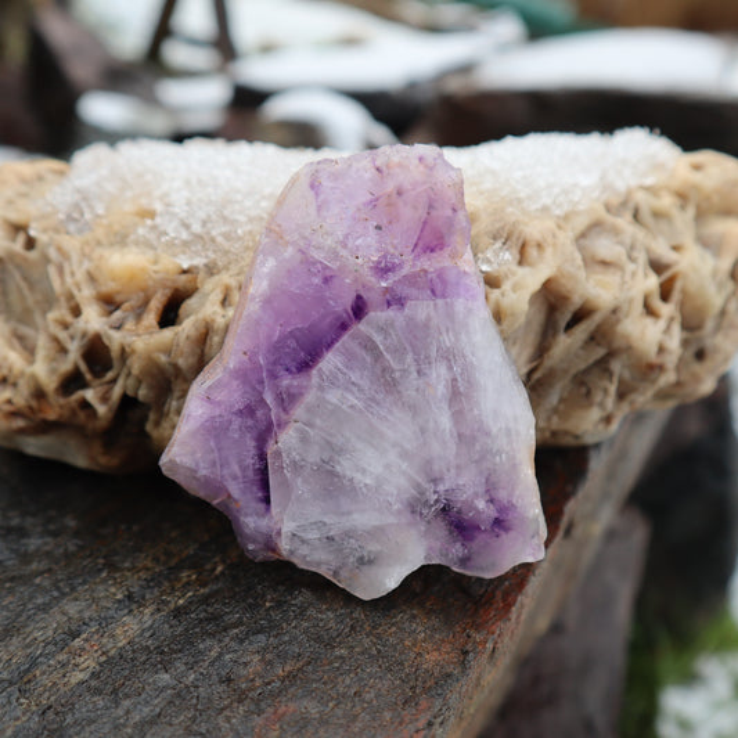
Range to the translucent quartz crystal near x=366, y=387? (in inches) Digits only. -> 7.4
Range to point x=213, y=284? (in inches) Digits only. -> 8.2
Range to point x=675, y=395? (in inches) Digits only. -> 9.4
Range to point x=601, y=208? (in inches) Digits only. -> 8.6
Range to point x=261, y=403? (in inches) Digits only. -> 7.5
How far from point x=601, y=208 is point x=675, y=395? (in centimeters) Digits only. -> 4.3
